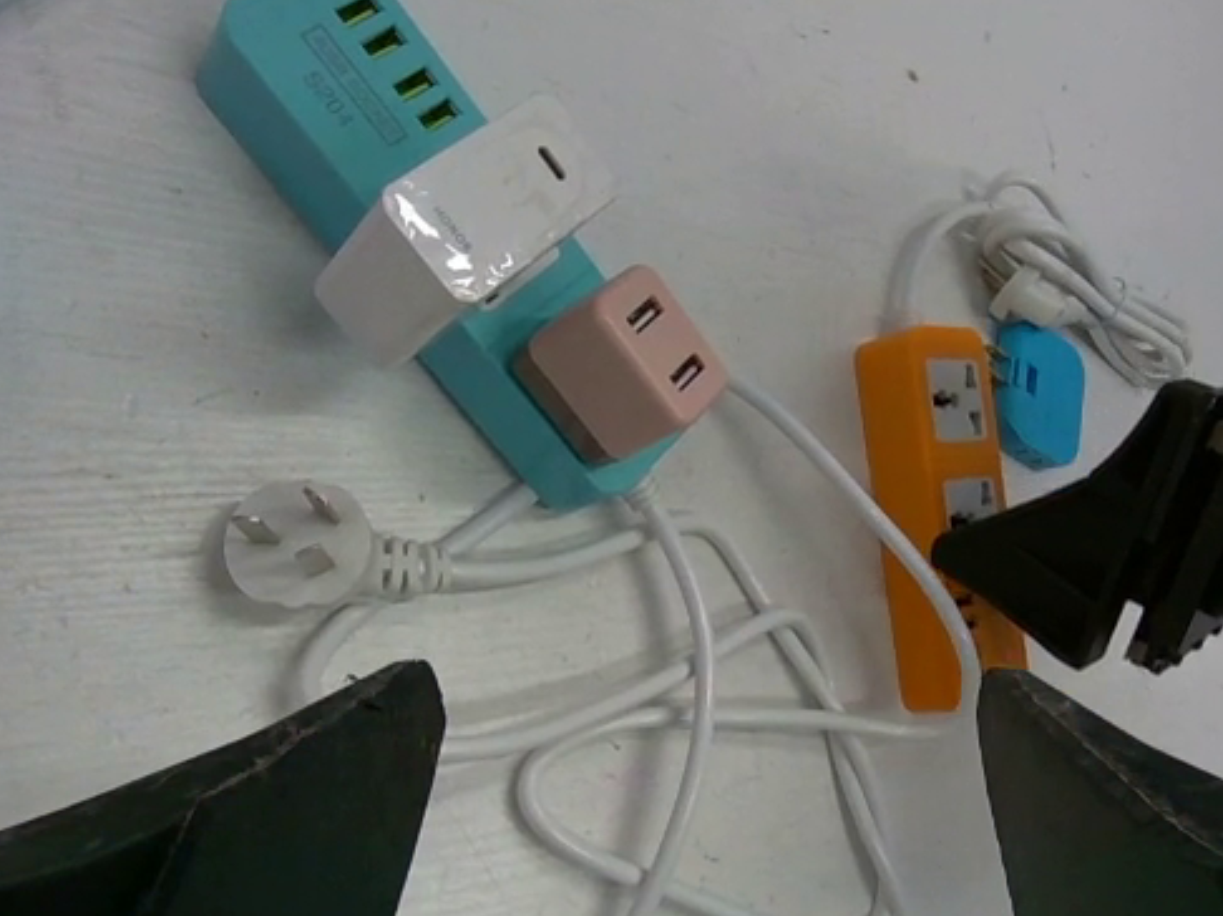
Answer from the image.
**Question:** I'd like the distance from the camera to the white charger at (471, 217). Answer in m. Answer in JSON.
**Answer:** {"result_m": 0.211}

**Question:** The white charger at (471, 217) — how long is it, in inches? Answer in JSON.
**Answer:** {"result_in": 2.9}

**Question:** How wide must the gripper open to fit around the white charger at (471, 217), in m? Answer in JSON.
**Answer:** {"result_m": 0.029}

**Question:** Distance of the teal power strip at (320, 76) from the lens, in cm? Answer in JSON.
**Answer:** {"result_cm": 25.1}

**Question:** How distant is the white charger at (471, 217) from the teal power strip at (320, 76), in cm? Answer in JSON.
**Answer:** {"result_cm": 8.2}

